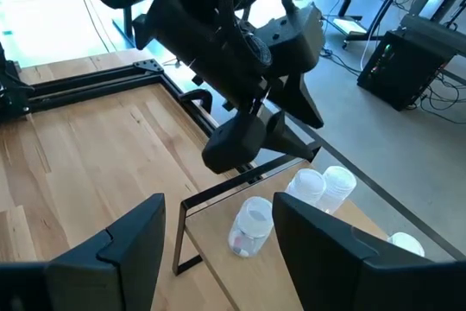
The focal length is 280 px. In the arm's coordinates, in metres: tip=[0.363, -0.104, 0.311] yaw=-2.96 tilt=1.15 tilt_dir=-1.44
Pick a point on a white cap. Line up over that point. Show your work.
White cap: pixel (255, 224)
Going straight down, the gripper lands: below the picture
Offset right in the picture: about 0.053 m
Offset up in the picture: about 0.066 m
Picture right, in the arm's axes = (cos(yaw), sin(yaw)) = (cos(-2.96), sin(-2.96)) = (-0.984, -0.181)
Picture up, in the arm's axes = (-sin(yaw), cos(yaw)) = (0.181, -0.984)
Move = offset right * picture right + offset up * picture up = 0.053 * (-0.984, -0.181) + 0.066 * (0.181, -0.984) = (-0.040, -0.075) m
Goal = tip + move = (0.363, -0.104) + (-0.040, -0.075) = (0.323, -0.179) m
Distance to move = sqrt((-0.040)^2 + (-0.075)^2) = 0.085 m
Lined up already (within 0.02 m)? 0.085 >= 0.02, so no
